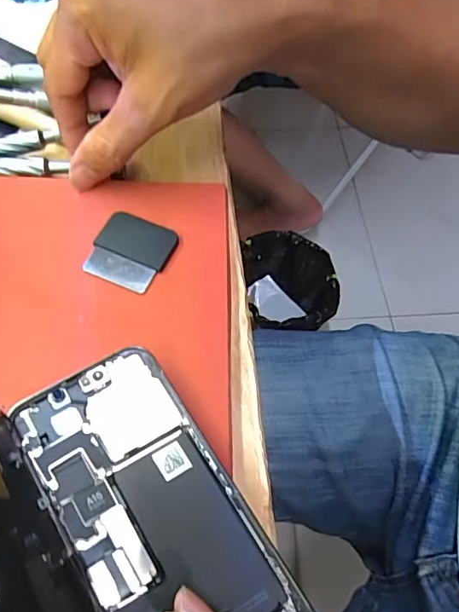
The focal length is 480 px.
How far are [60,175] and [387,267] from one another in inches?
38.12

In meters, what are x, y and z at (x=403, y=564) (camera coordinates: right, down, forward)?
(0.131, 0.198, 0.349)

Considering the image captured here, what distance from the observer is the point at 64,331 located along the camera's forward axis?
0.742ft

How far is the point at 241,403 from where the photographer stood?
22.5 centimetres

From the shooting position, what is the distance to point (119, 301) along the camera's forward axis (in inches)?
9.42

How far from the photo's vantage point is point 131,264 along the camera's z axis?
251mm

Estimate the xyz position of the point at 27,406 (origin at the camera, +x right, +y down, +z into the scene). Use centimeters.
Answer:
(-8.8, 4.5, 19.6)

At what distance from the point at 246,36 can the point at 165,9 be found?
0.122 ft

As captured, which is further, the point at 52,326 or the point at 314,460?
the point at 314,460

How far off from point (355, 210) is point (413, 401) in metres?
0.809

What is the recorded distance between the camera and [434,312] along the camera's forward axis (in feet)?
3.723

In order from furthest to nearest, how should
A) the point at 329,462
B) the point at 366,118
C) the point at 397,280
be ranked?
the point at 397,280, the point at 329,462, the point at 366,118

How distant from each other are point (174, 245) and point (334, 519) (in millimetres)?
274

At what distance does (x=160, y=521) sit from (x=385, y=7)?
26.8 centimetres

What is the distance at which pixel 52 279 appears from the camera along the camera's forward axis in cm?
24.4

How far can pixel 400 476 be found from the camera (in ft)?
1.178

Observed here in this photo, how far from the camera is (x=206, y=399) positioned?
0.711 ft

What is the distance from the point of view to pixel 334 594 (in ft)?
2.009

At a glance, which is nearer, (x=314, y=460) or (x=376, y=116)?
(x=376, y=116)

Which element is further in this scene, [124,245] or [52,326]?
[124,245]

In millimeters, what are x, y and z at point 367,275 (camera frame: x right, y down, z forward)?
(302, -54, 1134)

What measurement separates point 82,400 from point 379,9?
0.237m

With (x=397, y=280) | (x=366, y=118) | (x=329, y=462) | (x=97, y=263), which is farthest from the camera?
(x=397, y=280)
